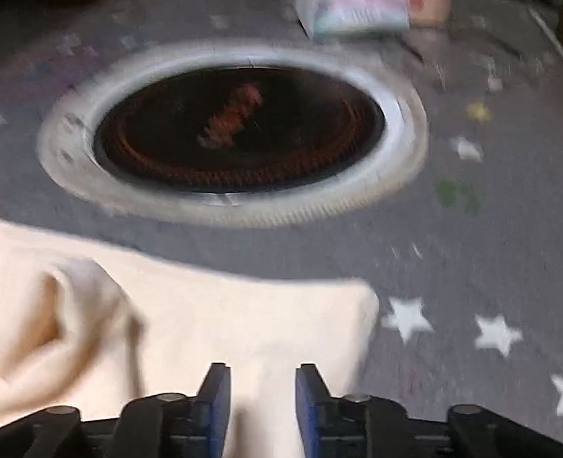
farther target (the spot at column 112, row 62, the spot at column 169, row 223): The spot at column 112, row 62
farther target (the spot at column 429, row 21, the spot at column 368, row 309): The spot at column 429, row 21
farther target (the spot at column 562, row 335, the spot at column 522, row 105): The spot at column 522, row 105
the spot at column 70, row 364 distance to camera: 0.167 m
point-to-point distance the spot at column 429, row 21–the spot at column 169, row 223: 0.461 m
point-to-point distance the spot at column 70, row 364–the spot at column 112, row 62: 0.407 m
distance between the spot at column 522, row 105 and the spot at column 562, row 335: 0.275 m
